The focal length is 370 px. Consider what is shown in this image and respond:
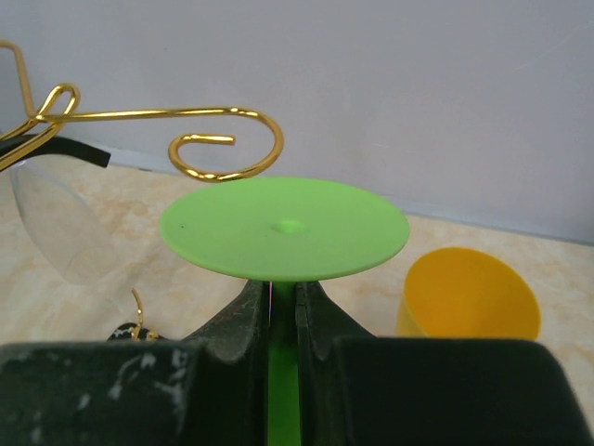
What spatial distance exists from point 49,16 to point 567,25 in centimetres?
59.9

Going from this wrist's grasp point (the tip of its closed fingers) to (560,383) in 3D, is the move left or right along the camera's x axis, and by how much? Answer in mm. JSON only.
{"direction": "right", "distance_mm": 27}

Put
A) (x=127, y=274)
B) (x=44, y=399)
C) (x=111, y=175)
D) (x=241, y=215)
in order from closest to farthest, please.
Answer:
(x=44, y=399) → (x=241, y=215) → (x=127, y=274) → (x=111, y=175)

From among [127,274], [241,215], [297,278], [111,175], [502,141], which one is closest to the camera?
[297,278]

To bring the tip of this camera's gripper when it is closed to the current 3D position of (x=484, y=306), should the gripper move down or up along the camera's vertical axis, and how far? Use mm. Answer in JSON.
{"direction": "down", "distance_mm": 41}

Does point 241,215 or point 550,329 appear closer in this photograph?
point 241,215

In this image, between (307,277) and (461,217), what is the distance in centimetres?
46.7

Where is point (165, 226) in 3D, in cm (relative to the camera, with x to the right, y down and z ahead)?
(-3.7, 0.0, 10.4)

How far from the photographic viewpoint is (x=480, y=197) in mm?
480

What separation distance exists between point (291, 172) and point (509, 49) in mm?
305

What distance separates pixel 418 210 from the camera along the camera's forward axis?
1.677 ft

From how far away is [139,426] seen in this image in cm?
3.0

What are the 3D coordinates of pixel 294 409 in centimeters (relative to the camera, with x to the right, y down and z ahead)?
(-0.1, 5.3, 10.5)

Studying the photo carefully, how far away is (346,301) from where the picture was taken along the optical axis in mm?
418

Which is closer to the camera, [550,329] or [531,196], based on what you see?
[550,329]

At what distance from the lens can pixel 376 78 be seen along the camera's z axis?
410 millimetres

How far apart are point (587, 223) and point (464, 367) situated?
55.7 centimetres

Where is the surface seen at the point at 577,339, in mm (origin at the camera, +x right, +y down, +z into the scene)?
(293, 119, 375)

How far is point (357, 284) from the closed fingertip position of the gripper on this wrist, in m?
0.30

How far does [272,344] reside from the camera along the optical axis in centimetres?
10.8

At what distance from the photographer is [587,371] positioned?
0.35 metres

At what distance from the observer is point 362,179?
51.7cm

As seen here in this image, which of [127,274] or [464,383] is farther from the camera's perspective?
[127,274]

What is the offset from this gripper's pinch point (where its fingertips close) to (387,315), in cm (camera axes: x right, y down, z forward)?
(10.4, 7.9, 25.5)

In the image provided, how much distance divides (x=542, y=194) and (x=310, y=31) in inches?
13.56

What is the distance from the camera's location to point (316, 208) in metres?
0.12

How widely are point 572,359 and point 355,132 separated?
0.34m
